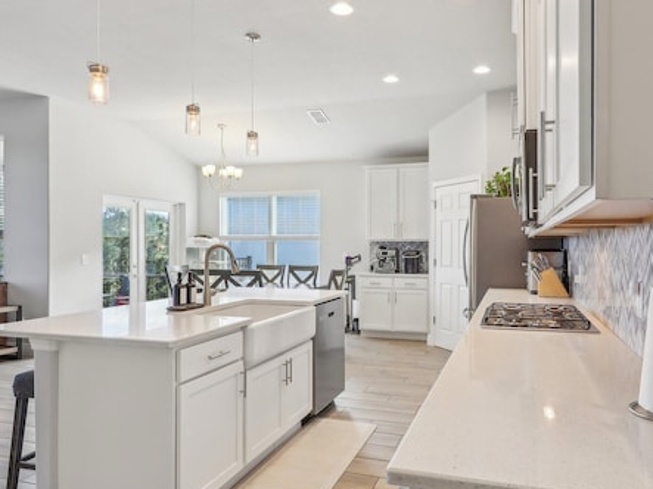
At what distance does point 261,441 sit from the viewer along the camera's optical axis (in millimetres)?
2681

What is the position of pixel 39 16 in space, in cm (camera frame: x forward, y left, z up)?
(379, 208, 167)

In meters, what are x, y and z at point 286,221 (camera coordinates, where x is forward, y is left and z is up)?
(7.95, 0.61, 0.37)

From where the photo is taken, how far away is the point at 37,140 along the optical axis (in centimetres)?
574

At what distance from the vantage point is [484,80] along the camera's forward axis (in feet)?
15.5

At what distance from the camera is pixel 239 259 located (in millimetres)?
8222

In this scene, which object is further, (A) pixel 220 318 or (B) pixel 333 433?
(B) pixel 333 433

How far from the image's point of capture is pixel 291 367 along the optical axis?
3027mm

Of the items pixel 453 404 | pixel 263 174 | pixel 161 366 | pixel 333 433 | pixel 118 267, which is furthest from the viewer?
pixel 263 174

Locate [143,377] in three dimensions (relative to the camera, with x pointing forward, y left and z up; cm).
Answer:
(202, 72, -53)

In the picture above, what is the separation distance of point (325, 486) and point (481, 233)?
86.4 inches

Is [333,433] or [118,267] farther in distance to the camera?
[118,267]

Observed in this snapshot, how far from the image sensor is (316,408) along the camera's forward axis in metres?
3.41

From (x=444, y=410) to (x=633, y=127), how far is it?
2.20 feet

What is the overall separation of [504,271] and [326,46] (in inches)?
93.5

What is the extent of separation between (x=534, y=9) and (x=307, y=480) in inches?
93.4

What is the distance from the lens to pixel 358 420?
3.43 metres

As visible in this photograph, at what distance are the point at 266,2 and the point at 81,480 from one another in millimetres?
2983

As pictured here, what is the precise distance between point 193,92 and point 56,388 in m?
3.91

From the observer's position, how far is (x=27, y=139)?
580cm

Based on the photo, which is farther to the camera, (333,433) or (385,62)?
(385,62)

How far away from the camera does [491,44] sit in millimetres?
3888

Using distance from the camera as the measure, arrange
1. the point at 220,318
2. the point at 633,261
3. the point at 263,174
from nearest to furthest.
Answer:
the point at 633,261 → the point at 220,318 → the point at 263,174
